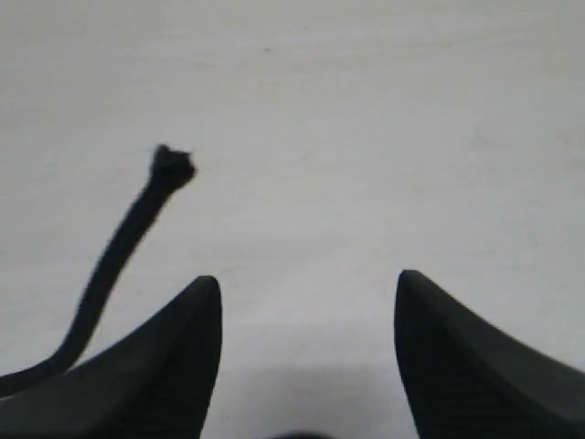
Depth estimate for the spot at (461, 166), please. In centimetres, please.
That's 22.9 centimetres.
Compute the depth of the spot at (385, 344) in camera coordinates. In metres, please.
About 0.196 metres.
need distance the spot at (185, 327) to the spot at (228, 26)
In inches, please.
That's roughly 8.6 inches.
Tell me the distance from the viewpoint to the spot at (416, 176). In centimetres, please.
Depth: 22.7 centimetres.
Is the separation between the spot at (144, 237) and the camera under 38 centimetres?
yes
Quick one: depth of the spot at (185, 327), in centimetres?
Estimated at 8.8 centimetres.
